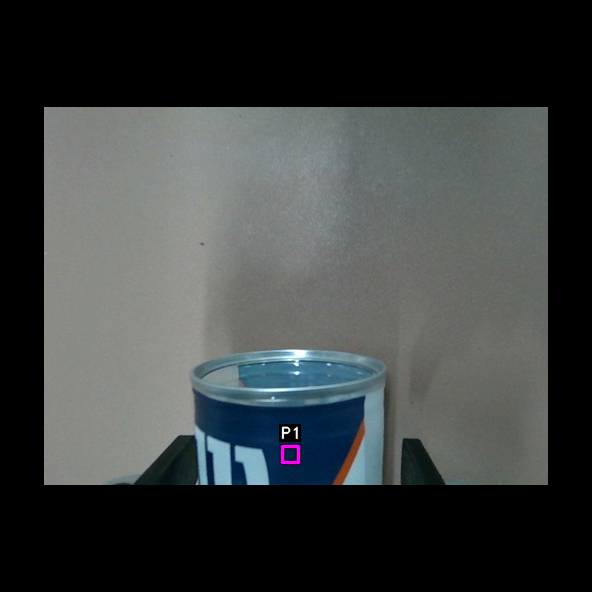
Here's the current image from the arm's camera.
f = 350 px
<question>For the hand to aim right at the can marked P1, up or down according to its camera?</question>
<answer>up</answer>
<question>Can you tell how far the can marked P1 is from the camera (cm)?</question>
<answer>10.7 cm</answer>
